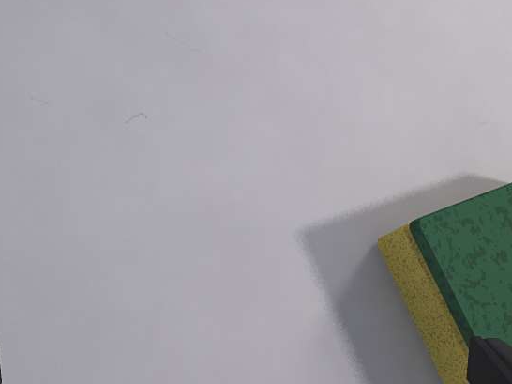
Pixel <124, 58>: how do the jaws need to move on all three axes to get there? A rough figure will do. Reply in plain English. Go 45 mm left, 59 mm up and 126 mm forward.
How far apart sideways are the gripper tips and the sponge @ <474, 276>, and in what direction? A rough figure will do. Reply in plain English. 93 mm right, roughly.
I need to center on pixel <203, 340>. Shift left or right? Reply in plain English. For pixel <203, 340>, it's left.
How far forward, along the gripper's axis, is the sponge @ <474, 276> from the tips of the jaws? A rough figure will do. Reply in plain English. About 98 mm, forward only.
